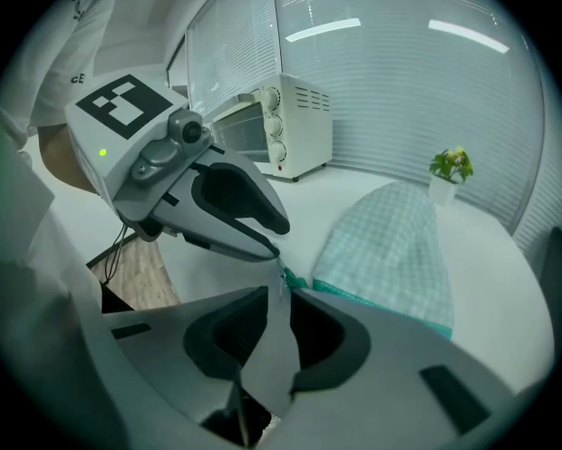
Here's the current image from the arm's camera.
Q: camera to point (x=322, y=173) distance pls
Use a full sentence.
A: Point (x=322, y=173) is at a depth of 441 millimeters.
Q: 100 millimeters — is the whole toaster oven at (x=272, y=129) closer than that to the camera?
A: No.
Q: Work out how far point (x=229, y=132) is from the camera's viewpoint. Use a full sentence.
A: The camera sees point (x=229, y=132) at a depth of 374 millimeters.
